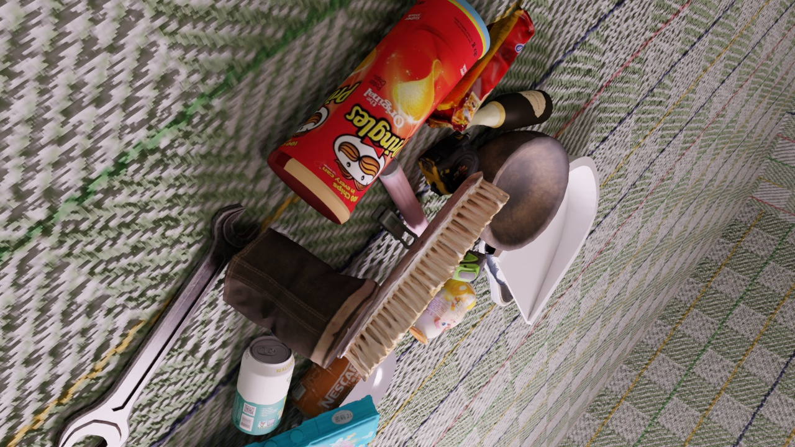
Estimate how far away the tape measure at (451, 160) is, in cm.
68.3
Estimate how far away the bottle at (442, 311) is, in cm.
83.6
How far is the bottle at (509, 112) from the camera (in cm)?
70.0
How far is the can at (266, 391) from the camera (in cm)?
61.5
